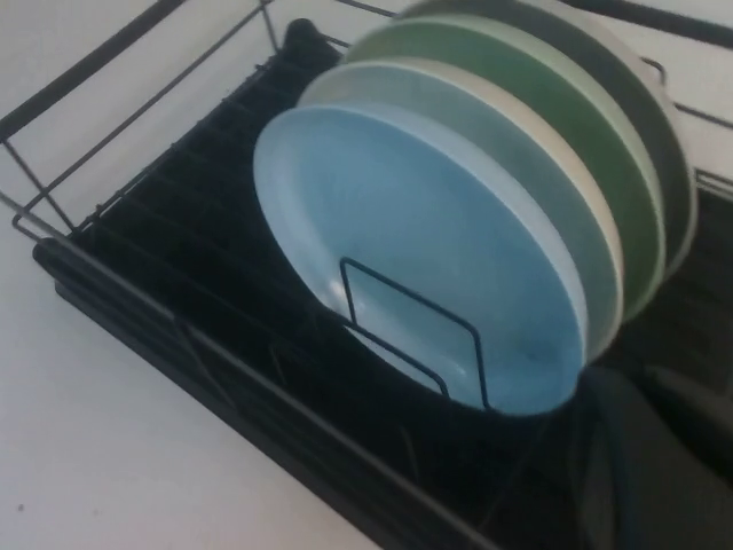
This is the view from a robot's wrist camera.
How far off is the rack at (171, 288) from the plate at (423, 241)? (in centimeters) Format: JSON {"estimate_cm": 20.2}
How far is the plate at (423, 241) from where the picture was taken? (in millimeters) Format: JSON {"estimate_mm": 327}
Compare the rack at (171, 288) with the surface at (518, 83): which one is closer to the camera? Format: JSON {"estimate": "surface at (518, 83)"}
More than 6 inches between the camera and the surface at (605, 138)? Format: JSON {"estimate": true}
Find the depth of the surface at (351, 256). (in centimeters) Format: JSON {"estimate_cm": 37.3}
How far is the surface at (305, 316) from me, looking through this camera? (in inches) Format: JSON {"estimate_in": 16.7}
